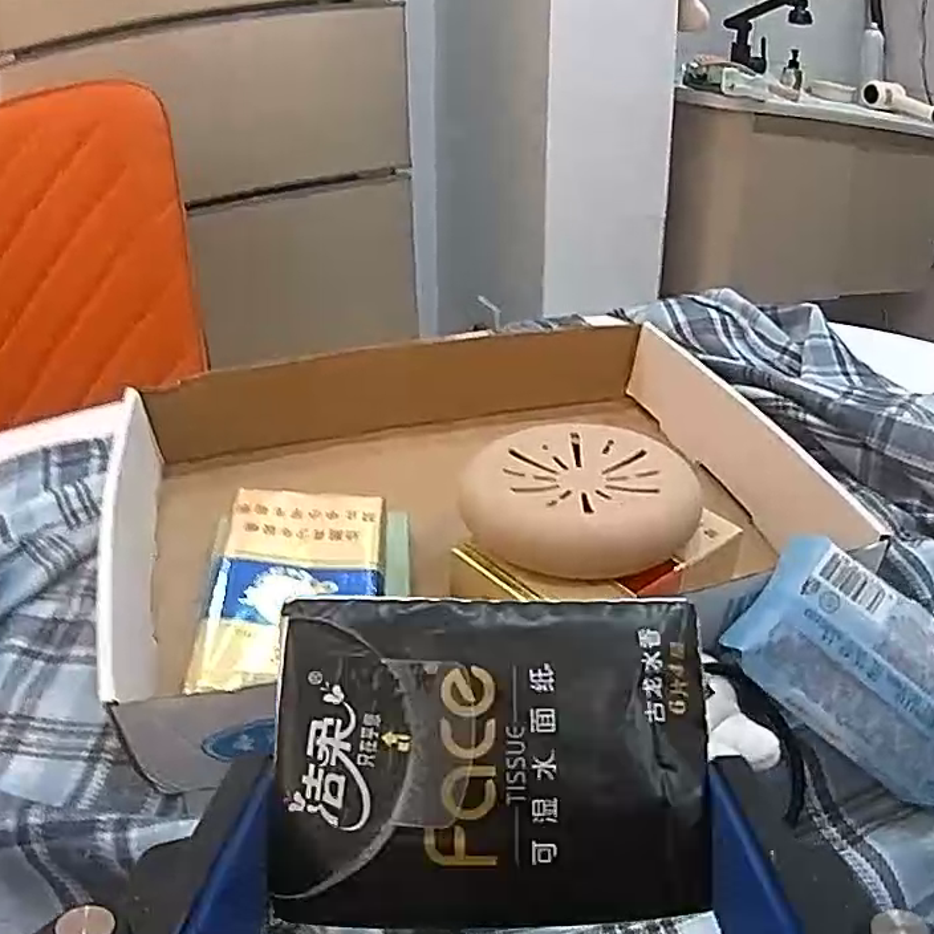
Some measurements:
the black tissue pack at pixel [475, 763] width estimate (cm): 6.1
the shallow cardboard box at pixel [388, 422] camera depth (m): 0.361
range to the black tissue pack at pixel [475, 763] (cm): 10.9
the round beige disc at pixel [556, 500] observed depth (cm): 25.6
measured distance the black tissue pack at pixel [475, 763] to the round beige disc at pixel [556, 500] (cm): 15.6
